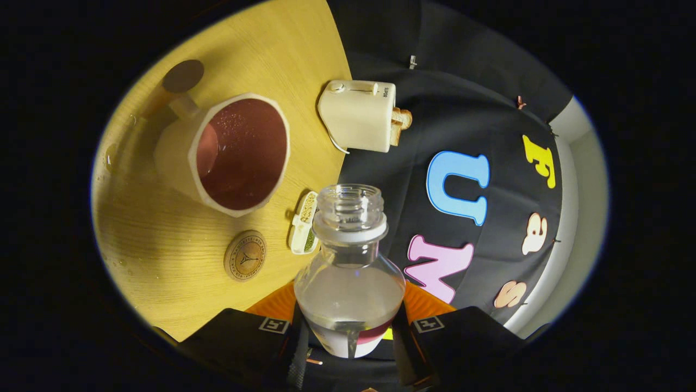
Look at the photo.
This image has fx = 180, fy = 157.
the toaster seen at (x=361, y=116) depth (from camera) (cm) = 32.3
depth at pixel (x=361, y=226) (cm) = 8.0
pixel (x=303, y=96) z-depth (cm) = 28.1
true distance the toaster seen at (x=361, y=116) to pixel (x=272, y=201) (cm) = 25.6
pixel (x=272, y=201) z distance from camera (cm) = 28.1
